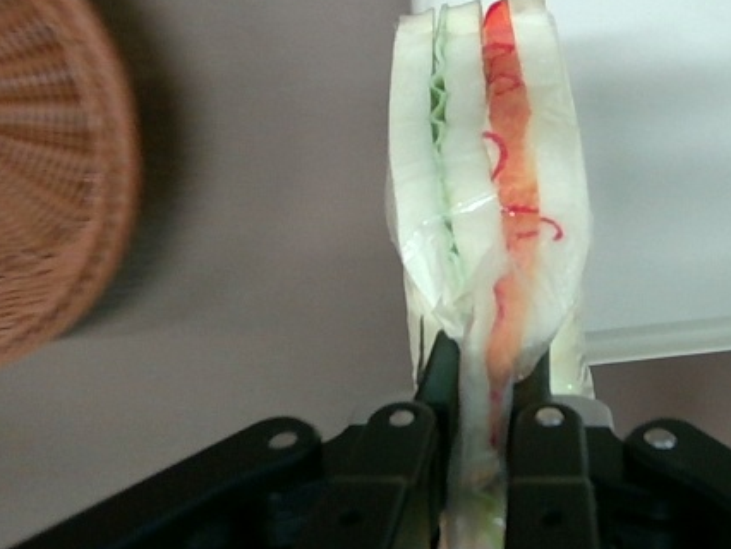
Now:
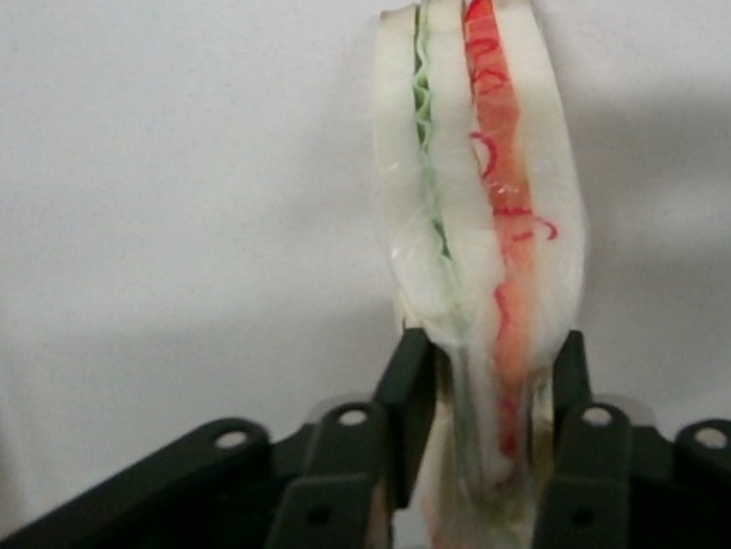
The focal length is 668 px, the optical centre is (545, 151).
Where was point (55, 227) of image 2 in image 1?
hidden
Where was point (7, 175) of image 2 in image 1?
hidden
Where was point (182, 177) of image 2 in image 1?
[586, 102]
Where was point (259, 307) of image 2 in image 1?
[617, 178]
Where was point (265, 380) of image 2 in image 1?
[613, 219]
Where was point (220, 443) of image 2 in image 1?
on the gripper
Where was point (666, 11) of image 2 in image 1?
out of view
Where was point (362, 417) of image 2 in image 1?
on the gripper
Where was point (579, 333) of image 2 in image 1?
on the gripper
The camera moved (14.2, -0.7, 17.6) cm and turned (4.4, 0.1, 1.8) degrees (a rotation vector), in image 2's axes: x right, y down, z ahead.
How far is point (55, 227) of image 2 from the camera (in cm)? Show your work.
Same point in image 1: hidden, so can't triangulate
Depth ≈ 21.8 cm
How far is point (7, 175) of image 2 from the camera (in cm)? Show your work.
Same point in image 1: hidden, so can't triangulate
Depth ≈ 21.3 cm
